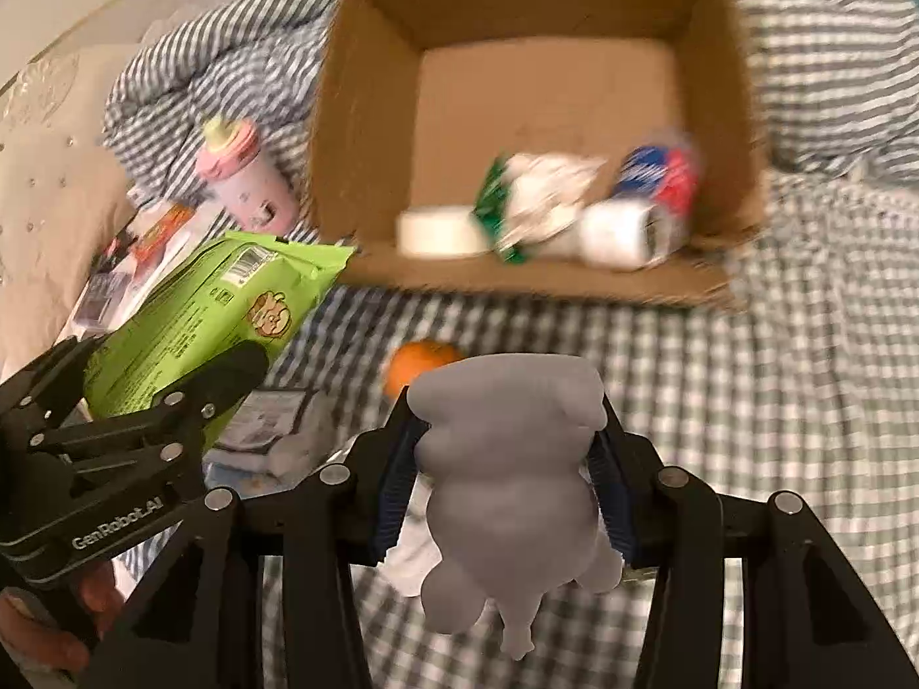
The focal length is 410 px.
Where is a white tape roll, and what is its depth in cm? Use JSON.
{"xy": [444, 230], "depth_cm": 28.5}
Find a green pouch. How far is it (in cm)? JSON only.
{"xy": [268, 283], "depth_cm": 14.7}
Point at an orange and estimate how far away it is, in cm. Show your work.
Pixel: (414, 358)
Edges: (385, 380), (446, 343)
Apparent size = √((446 − 385)² + (380 − 343)²) = 71 px
Actual size ≈ 4.7 cm
Depth = focal length × actual size ÷ apparent size = 410 × 4.7 ÷ 71 = 27.1 cm
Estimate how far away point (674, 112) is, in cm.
31.4
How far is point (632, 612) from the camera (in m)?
0.163
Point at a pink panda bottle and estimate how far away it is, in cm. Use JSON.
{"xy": [239, 173], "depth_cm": 36.0}
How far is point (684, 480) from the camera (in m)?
0.071
